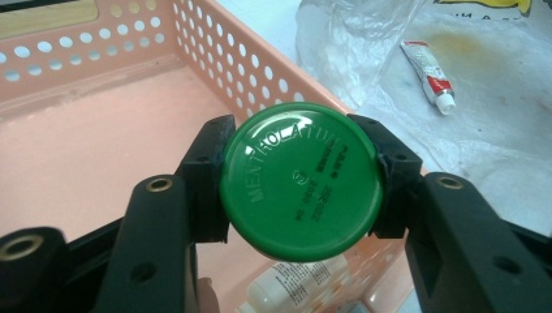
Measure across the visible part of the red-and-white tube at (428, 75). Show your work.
Physical size ~ 2.3 cm
Endpoints: (422, 79), (441, 69)
Size in the image = sqrt((441 - 422)**2 + (79 - 69)**2) = 21 px
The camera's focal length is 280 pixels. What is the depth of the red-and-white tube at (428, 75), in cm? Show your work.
Depth = focal length * physical size / size in the image = 280 * 2.3 / 21 = 30.7 cm
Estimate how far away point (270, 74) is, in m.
0.183
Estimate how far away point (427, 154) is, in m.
0.247
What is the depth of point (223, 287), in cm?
16.6
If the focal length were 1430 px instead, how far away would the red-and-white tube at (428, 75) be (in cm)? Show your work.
Depth = focal length * physical size / size in the image = 1430 * 2.3 / 21 = 156.6 cm
